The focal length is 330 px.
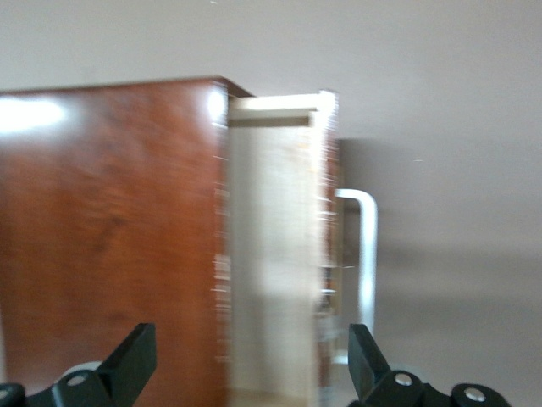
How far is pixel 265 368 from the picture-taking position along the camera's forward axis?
1.056 ft

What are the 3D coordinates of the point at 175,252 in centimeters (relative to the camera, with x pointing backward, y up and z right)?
(-27.6, -3.8, -8.2)

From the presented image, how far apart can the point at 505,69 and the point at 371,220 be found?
23.0cm

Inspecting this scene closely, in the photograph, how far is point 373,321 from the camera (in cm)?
44.9

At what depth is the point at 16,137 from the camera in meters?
0.309

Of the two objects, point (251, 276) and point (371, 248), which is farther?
point (371, 248)

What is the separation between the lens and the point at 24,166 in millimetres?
310

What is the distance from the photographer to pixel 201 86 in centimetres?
25.5

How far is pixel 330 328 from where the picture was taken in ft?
0.927

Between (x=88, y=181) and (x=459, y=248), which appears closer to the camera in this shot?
(x=88, y=181)

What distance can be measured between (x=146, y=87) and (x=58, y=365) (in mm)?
289

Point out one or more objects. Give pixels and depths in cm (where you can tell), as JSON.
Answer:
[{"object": "handle", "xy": [366, 247]}, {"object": "tray", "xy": [275, 255], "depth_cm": 30.5}]

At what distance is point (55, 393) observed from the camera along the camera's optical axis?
10.0 centimetres

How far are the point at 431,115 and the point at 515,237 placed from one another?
0.585 ft

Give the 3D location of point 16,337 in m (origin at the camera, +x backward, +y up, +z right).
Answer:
(-0.340, -0.135, -0.268)

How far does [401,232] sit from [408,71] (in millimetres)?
201

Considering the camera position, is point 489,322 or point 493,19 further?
point 489,322

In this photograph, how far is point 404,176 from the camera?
1.367ft
